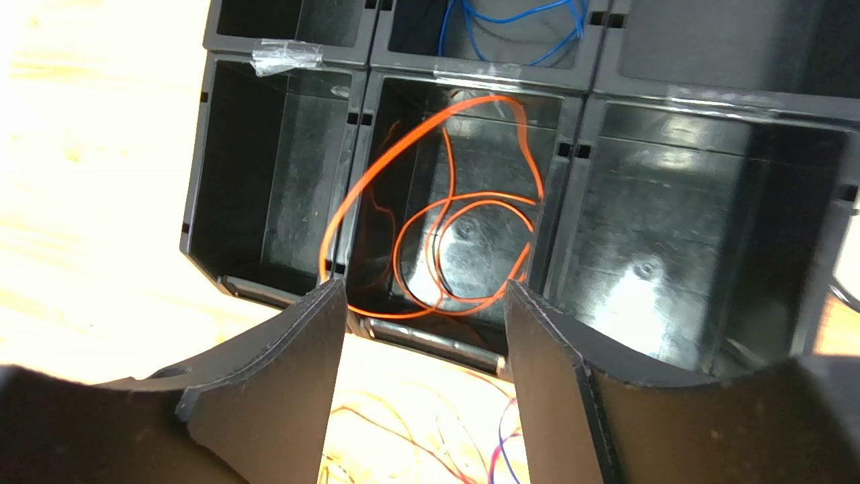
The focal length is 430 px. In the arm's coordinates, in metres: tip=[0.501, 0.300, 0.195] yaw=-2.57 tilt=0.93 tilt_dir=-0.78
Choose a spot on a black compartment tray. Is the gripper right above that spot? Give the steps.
Black compartment tray: at (332, 24)
Spot straight below the gripper: (493, 267)
Offset right in the image ~ -0.121 m
Offset up in the image ~ 0.191 m
Image right, in the arm's axes = (cos(yaw), sin(yaw)) = (cos(-2.57), sin(-2.57)) = (-0.841, -0.541)
Image up, in the arm's axes = (-sin(yaw), cos(yaw)) = (0.541, -0.841)
Move = offset right * image right + offset up * image up = -0.121 * (-0.841, -0.541) + 0.191 * (0.541, -0.841) = (0.205, -0.095) m
Target = tip + move = (0.501, 0.300) + (0.205, -0.095) = (0.706, 0.205) m
Length of the move = sqrt(0.205**2 + (-0.095)**2) = 0.226 m
Lined up (within 0.02 m)? 0.226 >= 0.02, so no
